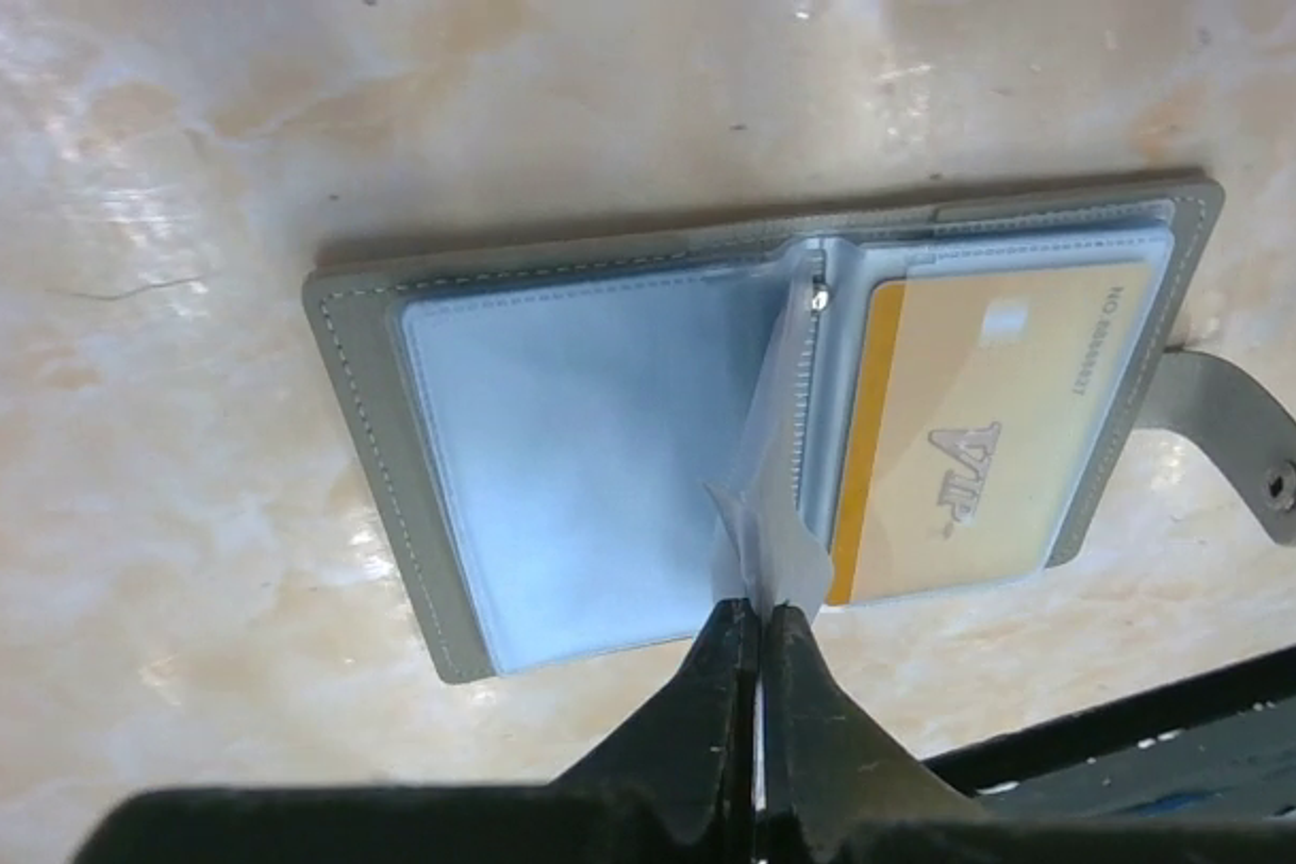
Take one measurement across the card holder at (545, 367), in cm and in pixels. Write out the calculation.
True size ≈ 15.9 cm
Edges: (368, 479), (1152, 372)
Size in the image = √((1152 − 368)² + (479 − 372)²) = 791 px
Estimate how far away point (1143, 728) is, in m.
0.34
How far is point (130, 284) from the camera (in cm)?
13.5
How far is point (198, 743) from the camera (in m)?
0.21
